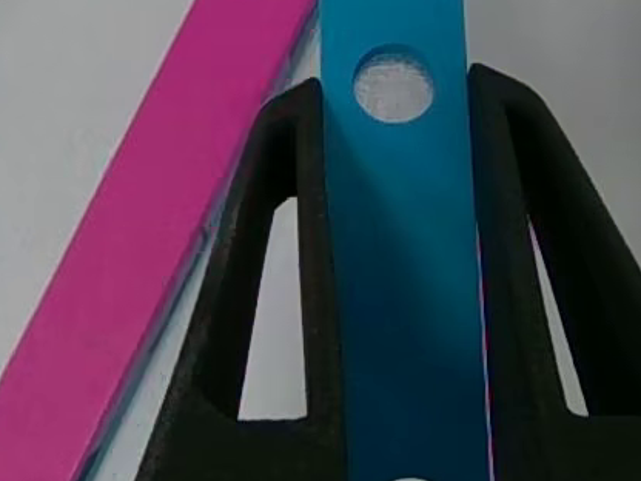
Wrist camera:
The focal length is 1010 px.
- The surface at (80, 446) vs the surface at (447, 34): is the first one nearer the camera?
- No.
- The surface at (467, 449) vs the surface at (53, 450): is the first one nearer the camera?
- Yes.
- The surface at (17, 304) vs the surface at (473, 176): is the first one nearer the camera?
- No.
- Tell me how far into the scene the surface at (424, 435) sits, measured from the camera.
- 12.1 centimetres.
